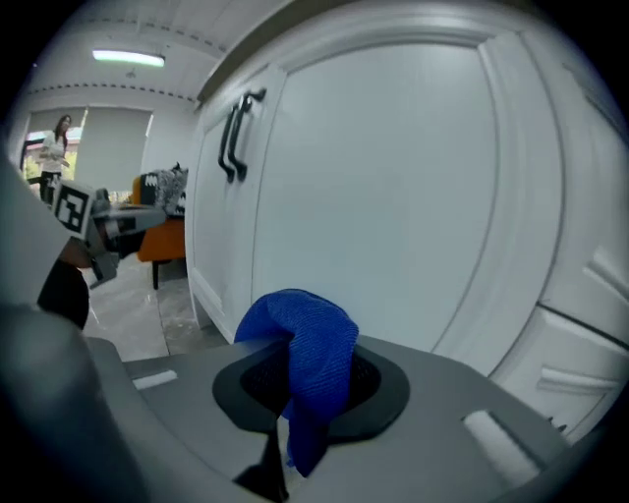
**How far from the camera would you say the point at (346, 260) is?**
about 10 cm

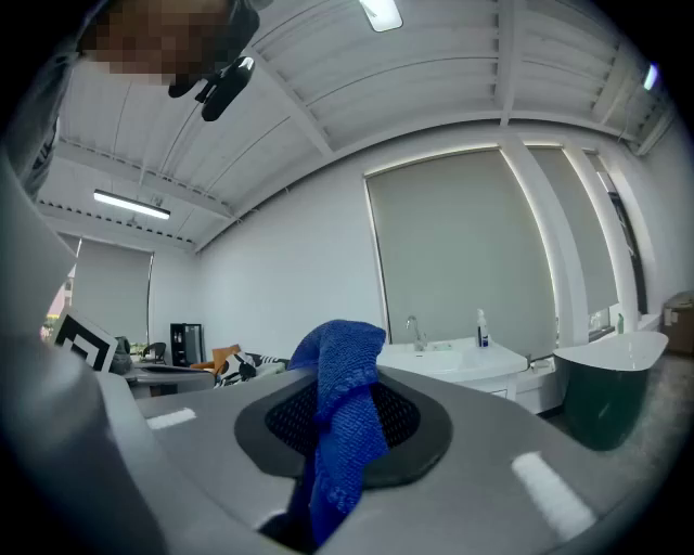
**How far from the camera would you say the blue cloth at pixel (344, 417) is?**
about 6 cm

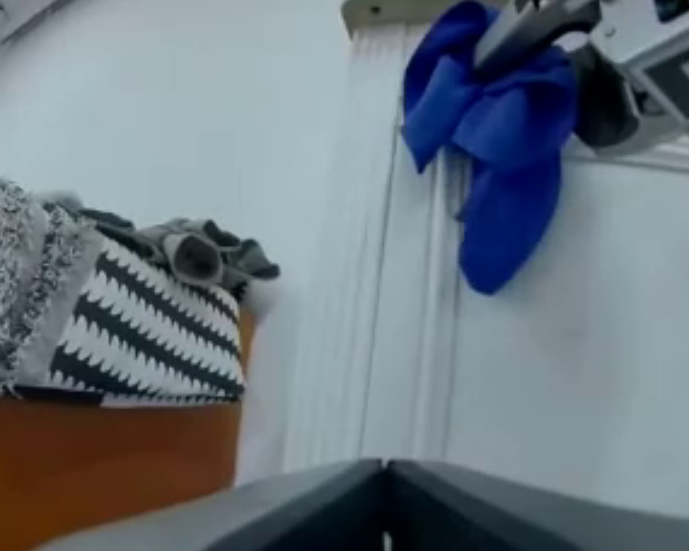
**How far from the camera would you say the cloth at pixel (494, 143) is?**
about 19 cm

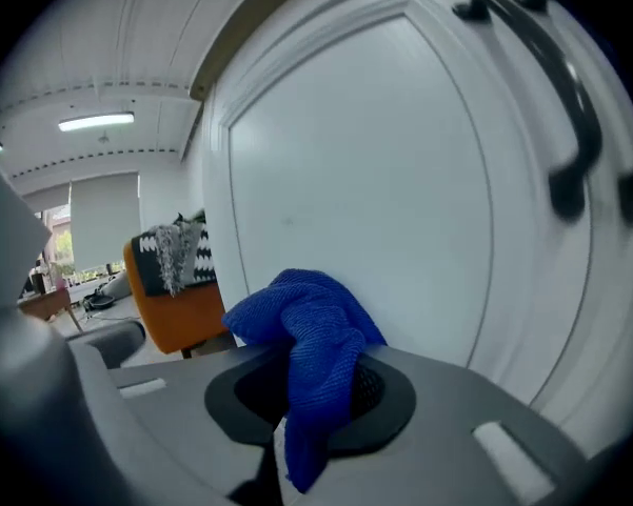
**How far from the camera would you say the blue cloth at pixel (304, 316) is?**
about 8 cm

